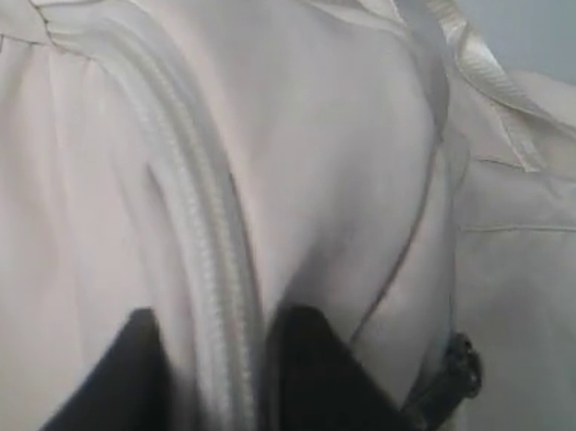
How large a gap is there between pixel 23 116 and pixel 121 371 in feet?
0.640

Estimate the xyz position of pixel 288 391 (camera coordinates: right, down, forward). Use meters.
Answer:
(0.000, 0.022, 0.095)

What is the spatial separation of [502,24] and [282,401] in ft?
1.832

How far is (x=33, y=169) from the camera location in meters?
0.261

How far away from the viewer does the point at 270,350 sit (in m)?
0.108

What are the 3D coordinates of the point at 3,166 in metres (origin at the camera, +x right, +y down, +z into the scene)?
(-0.102, -0.017, 0.259)

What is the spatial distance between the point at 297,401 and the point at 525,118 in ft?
1.264

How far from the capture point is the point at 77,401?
8.8 cm

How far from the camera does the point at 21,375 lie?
242 millimetres

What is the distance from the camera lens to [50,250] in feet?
0.835

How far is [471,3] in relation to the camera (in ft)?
1.882

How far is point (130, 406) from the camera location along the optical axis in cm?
8.6

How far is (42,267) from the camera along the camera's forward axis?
25.3 cm

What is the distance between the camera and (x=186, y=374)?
0.337ft

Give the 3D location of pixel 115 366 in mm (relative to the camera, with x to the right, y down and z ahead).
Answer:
(-22, 19, 95)
